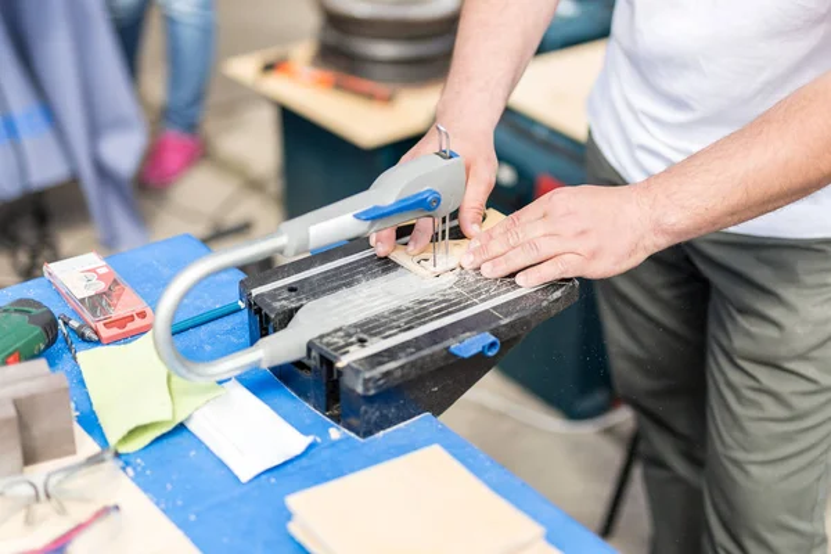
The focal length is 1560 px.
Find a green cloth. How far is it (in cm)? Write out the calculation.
Pixel: (139, 394)
Endpoints: (81, 369), (191, 413)
Apparent size = sqrt((191 - 81)^2 + (413 - 369)^2) = 118 px
Real size ≈ 10.4 cm
Depth = focal length * real size / apparent size = 1560 * 10.4 / 118 = 137.5 cm
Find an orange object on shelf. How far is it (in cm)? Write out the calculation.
Pixel: (331, 79)
Endpoints: (266, 64), (394, 94)
Apparent size = sqrt((394 - 266)^2 + (94 - 64)^2) = 131 px
Real size ≈ 21.4 cm
Depth = focal length * real size / apparent size = 1560 * 21.4 / 131 = 254.8 cm
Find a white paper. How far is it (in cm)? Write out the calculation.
Pixel: (245, 432)
Endpoints: (197, 410), (298, 454)
Apparent size = sqrt((298 - 197)^2 + (454 - 410)^2) = 110 px
Real size ≈ 9.4 cm
Depth = focal length * real size / apparent size = 1560 * 9.4 / 110 = 133.3 cm
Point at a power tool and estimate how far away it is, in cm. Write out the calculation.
Pixel: (369, 304)
Endpoints: (157, 333), (576, 283)
Apparent size = sqrt((576 - 157)^2 + (333 - 283)^2) = 422 px
Real size ≈ 37.2 cm
Depth = focal length * real size / apparent size = 1560 * 37.2 / 422 = 137.5 cm
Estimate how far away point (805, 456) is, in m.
1.621
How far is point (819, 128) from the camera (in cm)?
137.3
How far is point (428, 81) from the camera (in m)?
2.601
